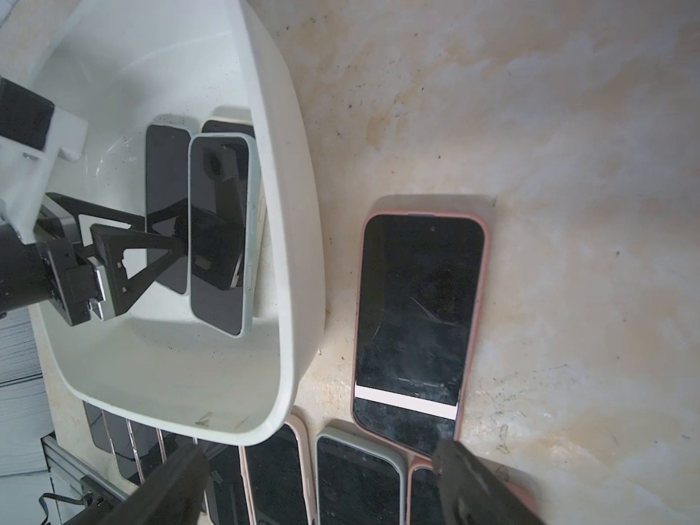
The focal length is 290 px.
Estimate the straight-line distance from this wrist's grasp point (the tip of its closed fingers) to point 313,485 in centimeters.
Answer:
20.8

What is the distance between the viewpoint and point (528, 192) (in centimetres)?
16.4

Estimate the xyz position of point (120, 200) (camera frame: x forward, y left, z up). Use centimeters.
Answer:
(32.8, 27.3, 6.8)

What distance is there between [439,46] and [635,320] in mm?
163

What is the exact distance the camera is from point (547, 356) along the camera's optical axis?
169 mm

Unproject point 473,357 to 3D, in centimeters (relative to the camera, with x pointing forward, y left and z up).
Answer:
(18.8, -7.5, -5.5)

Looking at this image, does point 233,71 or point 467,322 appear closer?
point 467,322

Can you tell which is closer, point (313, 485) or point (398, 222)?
point (398, 222)

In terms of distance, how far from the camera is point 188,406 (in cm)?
21.8

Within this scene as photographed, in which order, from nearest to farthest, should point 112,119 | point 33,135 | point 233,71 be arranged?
1. point 33,135
2. point 233,71
3. point 112,119

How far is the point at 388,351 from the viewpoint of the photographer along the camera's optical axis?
0.659 ft

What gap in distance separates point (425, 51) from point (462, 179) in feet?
0.233

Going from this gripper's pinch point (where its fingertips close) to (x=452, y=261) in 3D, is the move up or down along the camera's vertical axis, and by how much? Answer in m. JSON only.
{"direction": "up", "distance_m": 0.055}

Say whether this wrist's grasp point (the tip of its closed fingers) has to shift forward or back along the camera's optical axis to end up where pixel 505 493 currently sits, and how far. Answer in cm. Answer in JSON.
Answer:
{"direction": "back", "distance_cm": 2.5}

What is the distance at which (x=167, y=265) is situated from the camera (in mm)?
242

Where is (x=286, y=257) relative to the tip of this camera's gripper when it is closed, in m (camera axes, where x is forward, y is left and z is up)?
(0.049, 0.023, 0.057)

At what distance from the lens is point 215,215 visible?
0.233m

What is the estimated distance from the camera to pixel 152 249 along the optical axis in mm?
245

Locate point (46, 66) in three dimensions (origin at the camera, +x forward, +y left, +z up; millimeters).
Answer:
(216, 240, 144)

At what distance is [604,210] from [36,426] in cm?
96.7

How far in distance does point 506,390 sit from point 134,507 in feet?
0.614

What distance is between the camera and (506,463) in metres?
0.186

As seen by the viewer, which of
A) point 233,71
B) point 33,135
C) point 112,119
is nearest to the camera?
point 33,135

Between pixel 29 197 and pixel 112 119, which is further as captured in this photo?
pixel 112 119

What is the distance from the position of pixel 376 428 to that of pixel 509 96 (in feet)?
0.684

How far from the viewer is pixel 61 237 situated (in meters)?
0.185

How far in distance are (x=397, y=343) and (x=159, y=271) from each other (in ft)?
0.658
